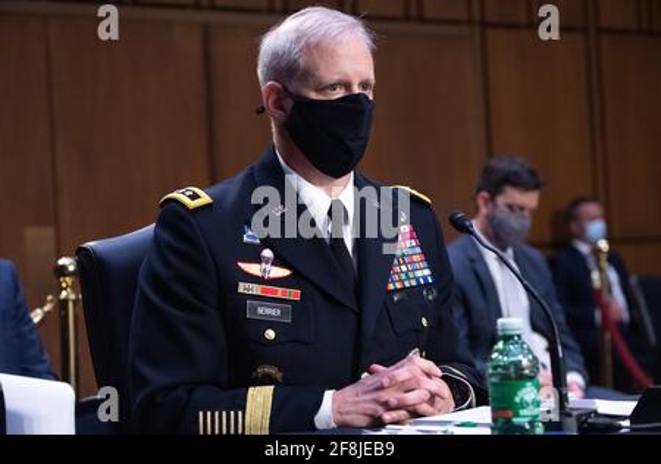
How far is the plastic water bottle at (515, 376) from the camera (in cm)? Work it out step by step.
Edge pixels: (509, 317), (517, 433)
True size ≈ 20.3 cm
Size in pixels = √((517 - 509)² + (433 - 317)²) = 116 px
Focal length ≈ 2210 px
Distance = focal length · true size / size in pixels = 2210 · 20.3 / 116 = 386.8 cm
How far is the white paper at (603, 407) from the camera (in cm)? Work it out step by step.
Edge pixels: (569, 406), (634, 408)
True size ≈ 13.5 cm
Size in pixels = √((634 - 569)² + (408 - 406)²) = 65 px
Distance = focal length · true size / size in pixels = 2210 · 13.5 / 65 = 459.0 cm
